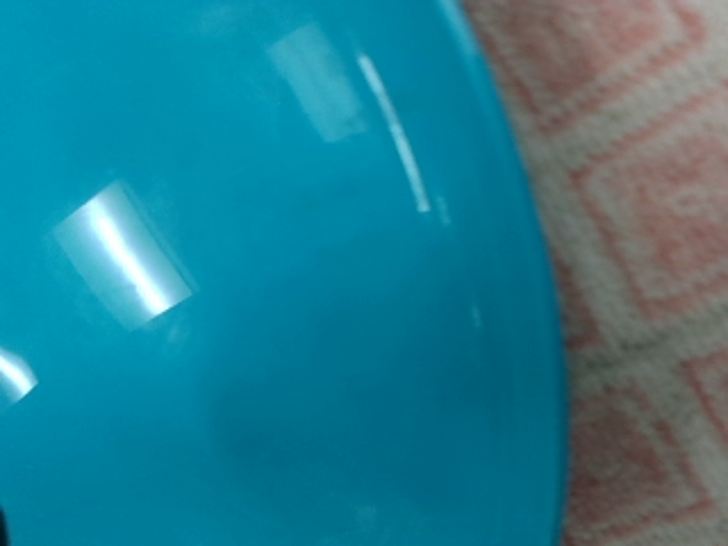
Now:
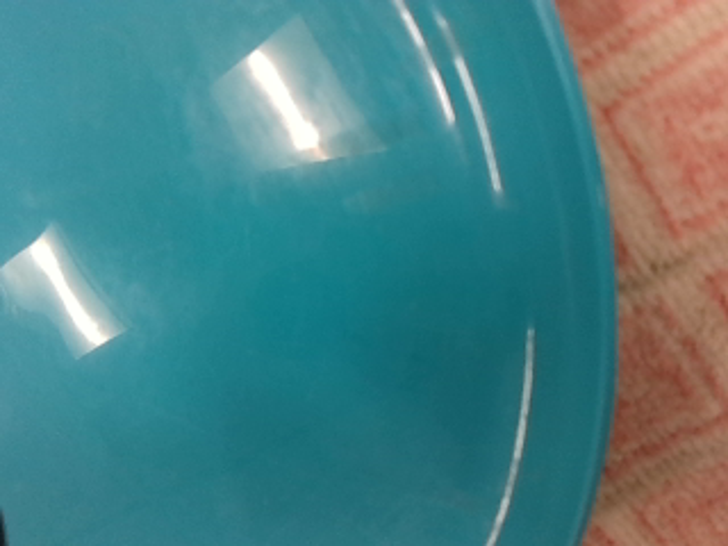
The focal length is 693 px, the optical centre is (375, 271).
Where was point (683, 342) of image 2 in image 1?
[656, 426]
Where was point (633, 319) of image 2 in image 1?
[604, 398]
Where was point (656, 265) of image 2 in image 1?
[627, 344]
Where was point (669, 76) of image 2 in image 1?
[644, 142]
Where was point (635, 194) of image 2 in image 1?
[605, 268]
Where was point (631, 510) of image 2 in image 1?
out of view
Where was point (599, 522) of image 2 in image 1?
out of view
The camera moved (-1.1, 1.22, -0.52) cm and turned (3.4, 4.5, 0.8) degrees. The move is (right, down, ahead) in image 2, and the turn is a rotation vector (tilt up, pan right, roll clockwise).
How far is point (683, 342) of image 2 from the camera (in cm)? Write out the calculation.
In image 1: (656, 426)
Lens distortion: small
Without the rotation = (656, 426) rotated by (-3.4, -4.5, -0.8) degrees = (600, 461)
Shift in y = 461 − 342 = 119 px
Pixels from centre = 461 − 271 = 190 px
Depth = (focal length × move down − pixels from centre × move ahead) / shift = (693 × 1.22 − 190 × (-0.52)) / 119 = (845.46 − (-98.8)) / 119 = 944.26 / 119 = 7.9 cm
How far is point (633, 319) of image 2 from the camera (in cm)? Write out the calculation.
In image 1: (604, 398)
Lens distortion: small
Without the rotation = (604, 398) rotated by (-3.4, -4.5, -0.8) degrees = (549, 435)
Shift in y = 435 − 319 = 116 px
Pixels from centre = 435 − 271 = 164 px
Depth = (focal length × move down − pixels from centre × move ahead) / shift = (693 × 1.22 − 164 × (-0.52)) / 116 = (845.46 − (-85.28)) / 116 = 930.74 / 116 = 8.0 cm
